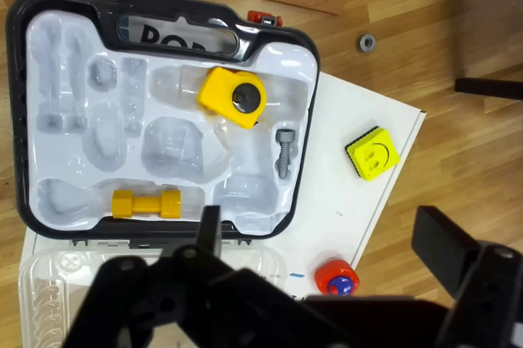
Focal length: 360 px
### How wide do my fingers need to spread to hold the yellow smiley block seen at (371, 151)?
5.4 cm

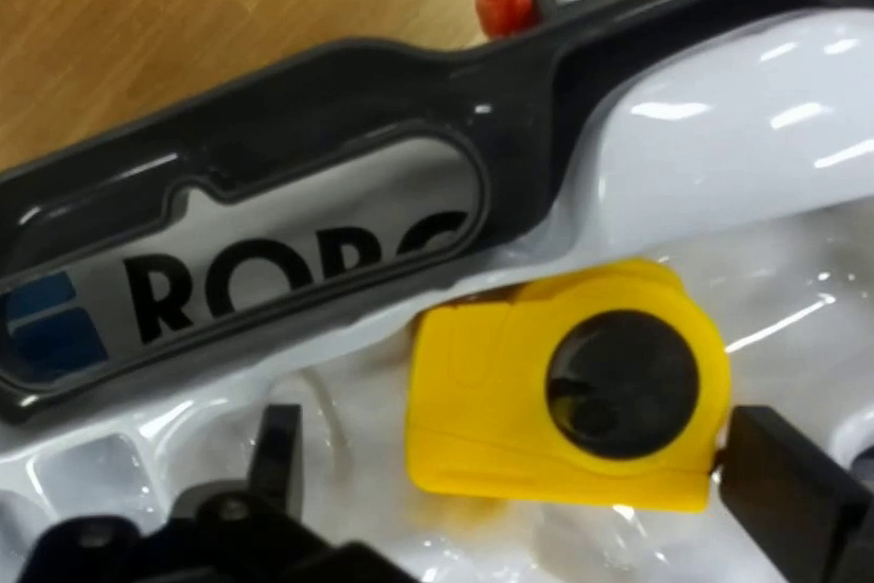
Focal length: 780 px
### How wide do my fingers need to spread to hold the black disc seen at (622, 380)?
3.1 cm

